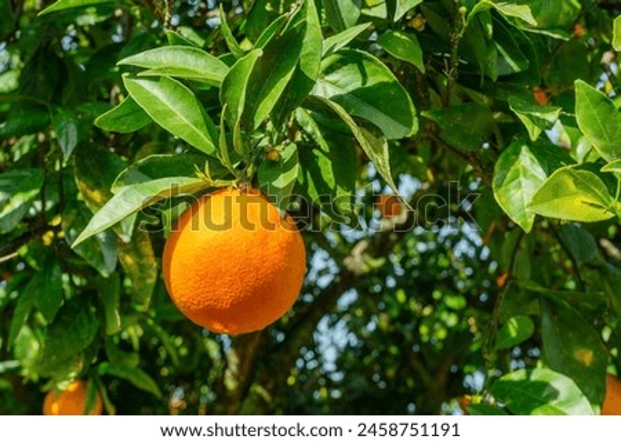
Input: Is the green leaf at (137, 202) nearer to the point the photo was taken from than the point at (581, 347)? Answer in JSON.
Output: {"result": true}
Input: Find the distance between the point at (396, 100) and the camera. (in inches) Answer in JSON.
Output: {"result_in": 31.2}
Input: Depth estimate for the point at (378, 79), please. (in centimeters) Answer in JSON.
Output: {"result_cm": 79.3}
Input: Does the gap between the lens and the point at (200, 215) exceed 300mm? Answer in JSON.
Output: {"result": true}
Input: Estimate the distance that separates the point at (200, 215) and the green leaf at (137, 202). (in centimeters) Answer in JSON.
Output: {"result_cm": 3.6}
